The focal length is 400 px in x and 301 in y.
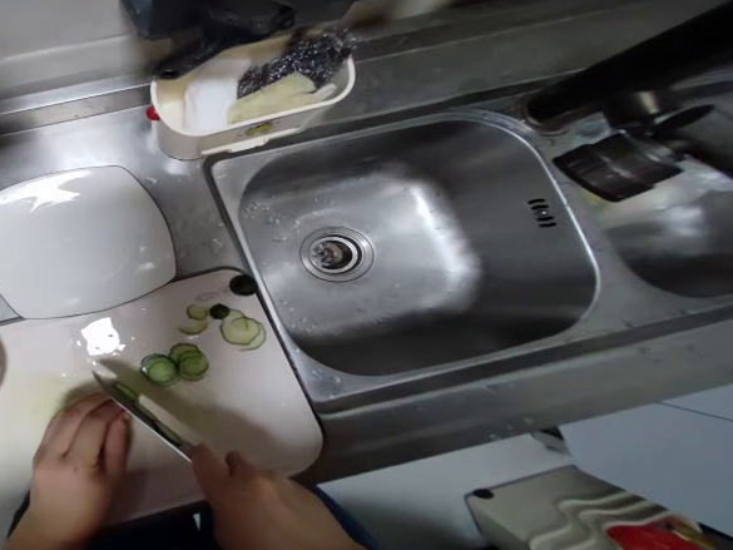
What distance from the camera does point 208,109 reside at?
33.8cm

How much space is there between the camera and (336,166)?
62.7 cm

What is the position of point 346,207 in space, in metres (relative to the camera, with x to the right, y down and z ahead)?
(-0.025, -0.137, 0.675)

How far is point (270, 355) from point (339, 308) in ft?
0.886

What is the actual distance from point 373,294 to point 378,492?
1144mm

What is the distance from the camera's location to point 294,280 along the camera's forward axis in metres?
0.638

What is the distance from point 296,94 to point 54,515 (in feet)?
1.574

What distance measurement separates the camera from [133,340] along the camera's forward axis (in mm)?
340

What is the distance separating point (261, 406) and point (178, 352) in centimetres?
10.4

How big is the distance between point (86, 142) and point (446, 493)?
5.698 ft

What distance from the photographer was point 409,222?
709 mm

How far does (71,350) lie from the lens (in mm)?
317

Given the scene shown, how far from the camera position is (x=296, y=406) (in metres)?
0.416

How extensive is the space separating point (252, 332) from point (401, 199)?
1.366 ft

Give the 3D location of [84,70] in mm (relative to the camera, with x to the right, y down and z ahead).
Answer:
(-220, -240, 272)

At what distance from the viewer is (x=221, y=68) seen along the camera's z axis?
0.325 metres

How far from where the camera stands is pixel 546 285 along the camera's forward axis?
0.668 meters

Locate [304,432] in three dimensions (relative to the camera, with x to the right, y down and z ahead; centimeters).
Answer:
(-5.6, 19.9, 42.0)
